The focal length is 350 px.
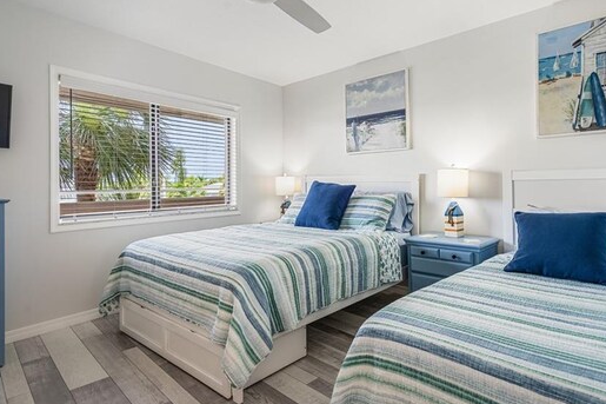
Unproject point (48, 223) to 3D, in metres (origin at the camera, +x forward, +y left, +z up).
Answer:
(3.01, 2.05, -0.16)

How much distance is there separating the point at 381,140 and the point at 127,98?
2587 millimetres

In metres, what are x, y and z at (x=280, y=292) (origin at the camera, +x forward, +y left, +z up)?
(2.13, 0.13, -0.53)

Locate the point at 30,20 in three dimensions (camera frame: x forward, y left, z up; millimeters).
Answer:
(2852, 2147, 1439)

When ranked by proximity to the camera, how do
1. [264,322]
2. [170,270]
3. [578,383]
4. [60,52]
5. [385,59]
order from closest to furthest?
1. [578,383]
2. [264,322]
3. [170,270]
4. [60,52]
5. [385,59]

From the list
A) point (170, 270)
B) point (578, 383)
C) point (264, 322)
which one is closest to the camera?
point (578, 383)

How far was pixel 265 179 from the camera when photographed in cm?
472

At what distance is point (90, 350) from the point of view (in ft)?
8.68

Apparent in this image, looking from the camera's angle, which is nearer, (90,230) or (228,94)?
(90,230)

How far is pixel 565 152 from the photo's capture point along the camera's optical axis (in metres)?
2.56

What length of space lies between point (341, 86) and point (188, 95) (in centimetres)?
175

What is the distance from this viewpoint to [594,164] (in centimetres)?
243

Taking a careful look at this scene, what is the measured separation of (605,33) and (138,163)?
13.5 feet

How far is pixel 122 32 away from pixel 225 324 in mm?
2862

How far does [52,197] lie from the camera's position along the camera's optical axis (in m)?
3.00

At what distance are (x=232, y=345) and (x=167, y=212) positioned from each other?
2255mm

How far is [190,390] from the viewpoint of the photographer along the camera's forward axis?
6.88 feet

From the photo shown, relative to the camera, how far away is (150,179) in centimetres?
367

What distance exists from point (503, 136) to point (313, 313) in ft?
7.19

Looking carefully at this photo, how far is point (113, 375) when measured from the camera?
2.28 meters

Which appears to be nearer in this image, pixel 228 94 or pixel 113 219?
pixel 113 219

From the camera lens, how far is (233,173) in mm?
4390

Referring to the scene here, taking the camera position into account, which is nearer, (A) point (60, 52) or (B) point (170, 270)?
(B) point (170, 270)
